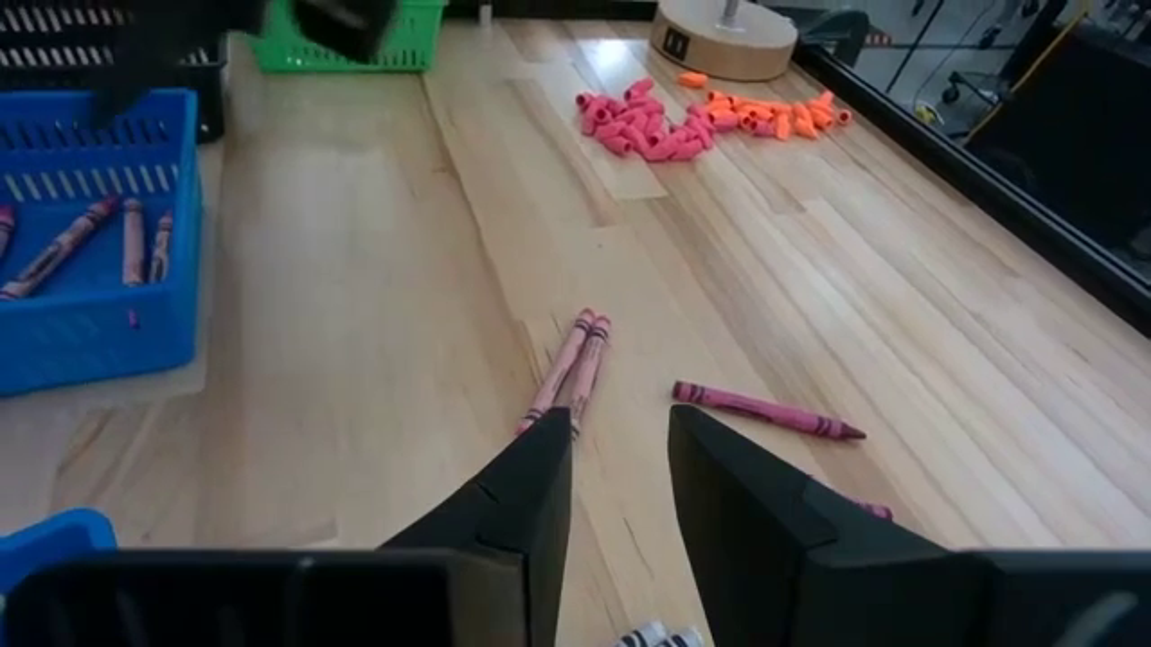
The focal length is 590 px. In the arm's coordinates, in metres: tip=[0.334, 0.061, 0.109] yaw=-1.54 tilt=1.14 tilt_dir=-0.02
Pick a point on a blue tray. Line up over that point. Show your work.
Blue tray: pixel (69, 340)
Spot straight below the gripper: (558, 639)
Error right in the image: about -0.187 m
Error up in the image: about 0.081 m
Image right, in the arm's axes = (cos(yaw), sin(yaw)) = (cos(-1.54), sin(-1.54)) = (0.031, -1.000)
Image up, in the arm's axes = (-sin(yaw), cos(yaw)) = (1.000, 0.031)
Move = error right * image right + error up * image up = -0.187 * (0.031, -1.000) + 0.081 * (1.000, 0.031) = (0.075, 0.190) m
New position = tip + move = (0.334, 0.061) + (0.075, 0.190) = (0.409, 0.251) m
Length of the move = sqrt(0.075^2 + 0.190^2) = 0.204 m
Lined up to begin with (within 0.02 m)? 0.204 >= 0.02, so no
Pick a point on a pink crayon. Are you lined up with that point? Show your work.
Pink crayon: pixel (601, 329)
Spot straight below the gripper: (558, 639)
Error right in the image: about 0.018 m
Error up in the image: about 0.142 m
Image right, in the arm's axes = (cos(yaw), sin(yaw)) = (cos(-1.54), sin(-1.54)) = (0.031, -1.000)
Image up, in the arm's axes = (-sin(yaw), cos(yaw)) = (1.000, 0.031)
Move = error right * image right + error up * image up = 0.018 * (0.031, -1.000) + 0.142 * (1.000, 0.031) = (0.143, -0.014) m
New position = tip + move = (0.334, 0.061) + (0.143, -0.014) = (0.477, 0.047) m
Length of the move = sqrt(0.143^2 + (-0.014)^2) = 0.144 m
Lined up (within 0.02 m)? 0.144 >= 0.02, so no
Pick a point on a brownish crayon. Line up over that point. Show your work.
Brownish crayon: pixel (62, 248)
Spot straight below the gripper: (558, 639)
Error right in the image: about -0.241 m
Error up in the image: about 0.155 m
Image right, in the arm's axes = (cos(yaw), sin(yaw)) = (cos(-1.54), sin(-1.54)) = (0.031, -1.000)
Image up, in the arm's axes = (-sin(yaw), cos(yaw)) = (1.000, 0.031)
Move = error right * image right + error up * image up = -0.241 * (0.031, -1.000) + 0.155 * (1.000, 0.031) = (0.148, 0.246) m
New position = tip + move = (0.334, 0.061) + (0.148, 0.246) = (0.482, 0.307) m
Length of the move = sqrt(0.148^2 + 0.246^2) = 0.287 m
Lined up to begin with (within 0.02 m)? 0.287 >= 0.02, so no
